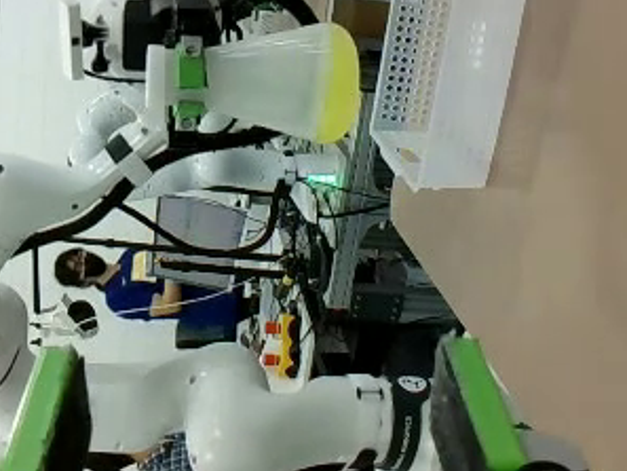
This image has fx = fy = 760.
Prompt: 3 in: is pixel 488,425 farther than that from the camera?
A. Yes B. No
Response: A. Yes

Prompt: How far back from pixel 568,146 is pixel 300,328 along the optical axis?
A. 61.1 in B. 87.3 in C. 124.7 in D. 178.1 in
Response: A. 61.1 in

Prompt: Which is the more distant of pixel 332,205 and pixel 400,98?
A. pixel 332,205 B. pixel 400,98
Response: A. pixel 332,205

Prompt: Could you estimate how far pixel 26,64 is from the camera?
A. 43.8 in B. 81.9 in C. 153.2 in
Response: C. 153.2 in

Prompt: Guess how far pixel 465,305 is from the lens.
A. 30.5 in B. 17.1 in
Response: A. 30.5 in

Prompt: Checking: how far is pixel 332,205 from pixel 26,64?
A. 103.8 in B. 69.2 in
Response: A. 103.8 in

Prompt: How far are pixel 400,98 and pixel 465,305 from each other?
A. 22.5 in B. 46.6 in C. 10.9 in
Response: C. 10.9 in

